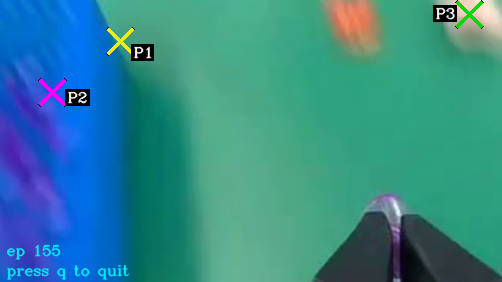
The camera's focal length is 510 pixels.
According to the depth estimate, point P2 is 25 cm from the camera.
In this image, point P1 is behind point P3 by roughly 4 cm.
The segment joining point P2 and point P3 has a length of 19 cm.
